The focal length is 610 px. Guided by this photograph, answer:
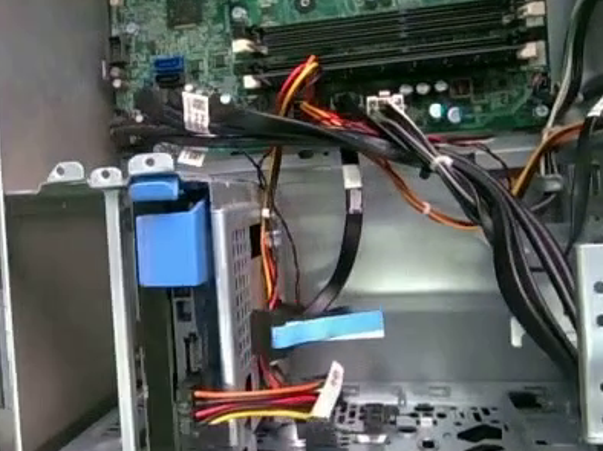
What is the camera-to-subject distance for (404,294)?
1.181ft

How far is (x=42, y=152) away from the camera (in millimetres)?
278

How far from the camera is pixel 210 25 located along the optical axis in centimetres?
34.8

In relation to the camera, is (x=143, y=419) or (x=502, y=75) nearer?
(x=143, y=419)

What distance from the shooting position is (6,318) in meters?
0.21

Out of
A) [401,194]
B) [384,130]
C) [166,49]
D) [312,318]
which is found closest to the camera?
[312,318]

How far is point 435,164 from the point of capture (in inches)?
10.67

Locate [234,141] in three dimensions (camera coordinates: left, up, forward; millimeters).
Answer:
(32, 40, 285)

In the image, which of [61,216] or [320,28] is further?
[320,28]

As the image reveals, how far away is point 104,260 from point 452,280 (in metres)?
0.20

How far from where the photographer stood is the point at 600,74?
0.33 meters

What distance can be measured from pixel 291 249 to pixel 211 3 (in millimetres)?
152

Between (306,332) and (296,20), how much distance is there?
218 mm

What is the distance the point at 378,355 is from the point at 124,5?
25.8 cm

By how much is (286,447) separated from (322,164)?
15.7cm

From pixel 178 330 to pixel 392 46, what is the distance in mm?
198

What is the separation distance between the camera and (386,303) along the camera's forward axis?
14.23 inches

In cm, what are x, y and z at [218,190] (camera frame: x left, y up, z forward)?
(3.2, 1.3, 23.1)

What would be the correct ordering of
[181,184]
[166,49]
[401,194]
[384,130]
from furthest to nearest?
[166,49]
[401,194]
[384,130]
[181,184]

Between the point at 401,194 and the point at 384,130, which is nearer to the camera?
the point at 384,130

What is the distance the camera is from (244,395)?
0.22 meters

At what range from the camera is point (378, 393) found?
36.1 centimetres

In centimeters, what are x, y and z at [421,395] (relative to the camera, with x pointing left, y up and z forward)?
(-6.8, -9.7, 35.9)
